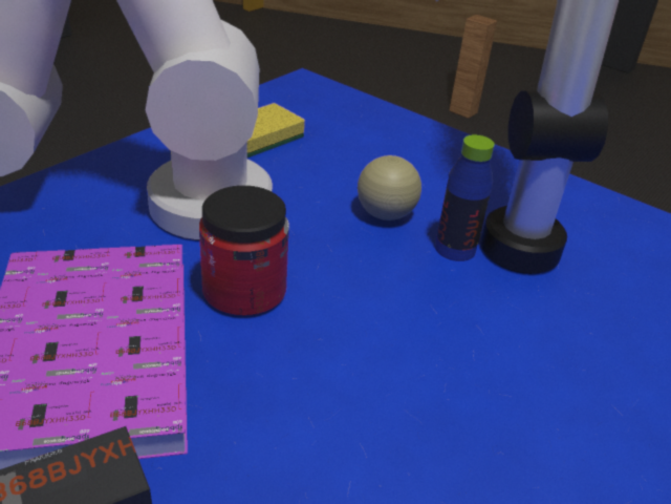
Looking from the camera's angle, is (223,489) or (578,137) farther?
(578,137)

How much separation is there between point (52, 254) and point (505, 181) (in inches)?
21.45

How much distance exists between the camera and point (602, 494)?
515 millimetres

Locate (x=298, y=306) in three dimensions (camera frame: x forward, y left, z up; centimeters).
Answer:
(65.8, 3.6, -5.2)

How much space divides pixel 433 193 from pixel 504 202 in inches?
3.43

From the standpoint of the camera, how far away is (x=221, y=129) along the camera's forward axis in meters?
0.663

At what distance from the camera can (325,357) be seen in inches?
23.87

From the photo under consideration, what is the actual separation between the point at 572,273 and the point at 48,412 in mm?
525

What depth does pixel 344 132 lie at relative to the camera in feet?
3.128

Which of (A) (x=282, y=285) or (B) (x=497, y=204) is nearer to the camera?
(A) (x=282, y=285)

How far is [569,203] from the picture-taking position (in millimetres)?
848

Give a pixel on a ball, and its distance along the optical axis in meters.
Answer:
(389, 188), 0.738 meters

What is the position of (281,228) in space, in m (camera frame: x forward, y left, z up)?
(0.607, 0.048, 0.021)

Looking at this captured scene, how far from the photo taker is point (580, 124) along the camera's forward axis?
0.636 meters

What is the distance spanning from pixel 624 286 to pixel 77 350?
1.773 feet

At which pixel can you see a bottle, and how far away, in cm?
[466, 201], 68.9 cm

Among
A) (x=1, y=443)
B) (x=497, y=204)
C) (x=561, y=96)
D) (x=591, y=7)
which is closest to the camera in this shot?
(x=1, y=443)

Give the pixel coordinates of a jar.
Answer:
(243, 249)

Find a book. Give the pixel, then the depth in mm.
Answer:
(92, 350), 558 mm

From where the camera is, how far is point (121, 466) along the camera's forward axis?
0.981ft

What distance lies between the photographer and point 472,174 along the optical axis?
0.676 metres
